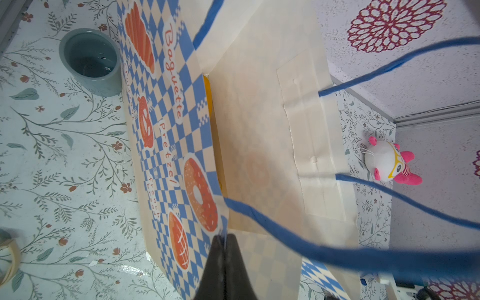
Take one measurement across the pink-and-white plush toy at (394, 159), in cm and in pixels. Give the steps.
Real size ≈ 11.2 cm
Edge pixels: (388, 181), (399, 147)
Size in pixels = √((399 − 388)² + (181 − 147)²) = 36 px
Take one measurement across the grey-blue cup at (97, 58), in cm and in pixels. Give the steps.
Real size ≈ 7.9 cm
Edge pixels: (76, 79), (114, 42)
Size in pixels = √((114 − 76)² + (79 − 42)²) = 53 px
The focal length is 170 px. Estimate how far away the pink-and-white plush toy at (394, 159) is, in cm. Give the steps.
Depth = focal length × real size ÷ size in pixels = 170 × 11.2 ÷ 36 = 52.9 cm
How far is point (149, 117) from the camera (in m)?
0.16
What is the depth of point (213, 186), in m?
0.09
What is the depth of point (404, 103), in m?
0.64
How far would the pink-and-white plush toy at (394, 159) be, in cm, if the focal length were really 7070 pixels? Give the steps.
Depth = focal length × real size ÷ size in pixels = 7070 × 11.2 ÷ 36 = 2199.6 cm
